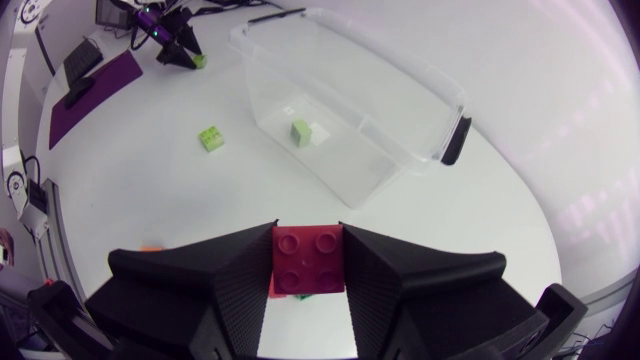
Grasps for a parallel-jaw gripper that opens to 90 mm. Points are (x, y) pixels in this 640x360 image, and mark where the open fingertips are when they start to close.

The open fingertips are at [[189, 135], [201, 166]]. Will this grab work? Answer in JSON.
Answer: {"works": false, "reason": "misses"}

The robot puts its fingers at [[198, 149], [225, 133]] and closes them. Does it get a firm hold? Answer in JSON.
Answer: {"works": true}

